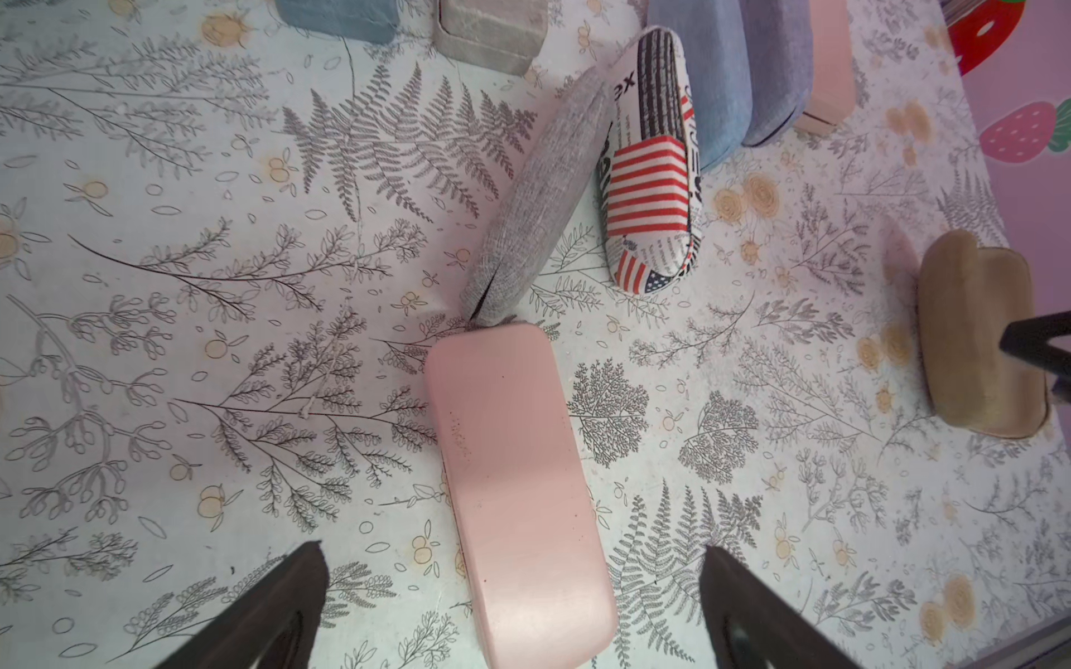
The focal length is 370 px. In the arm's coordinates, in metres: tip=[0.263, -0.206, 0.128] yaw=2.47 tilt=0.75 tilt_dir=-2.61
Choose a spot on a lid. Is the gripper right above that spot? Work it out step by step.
Lid: at (503, 24)
Spot straight below the gripper: (464, 501)
Offset right in the picture ≈ 0.017 m
Offset up in the picture ≈ 0.259 m
Picture right, in the arm's axes = (cos(yaw), sin(yaw)) = (cos(2.47), sin(2.47)) = (-0.783, 0.622)
Picture up, in the arm's axes = (-sin(yaw), cos(yaw)) = (-0.622, -0.783)
Move = offset right × picture right + offset up × picture up = 0.017 × (-0.783, 0.622) + 0.259 × (-0.622, -0.783) = (-0.174, -0.192) m
New position = tip + move = (0.263, -0.206) + (-0.174, -0.192) = (0.089, -0.398) m
Distance to move = √((-0.174)² + (-0.192)²) = 0.259 m
Lined up (within 0.02 m)? 0.259 ≥ 0.02, so no
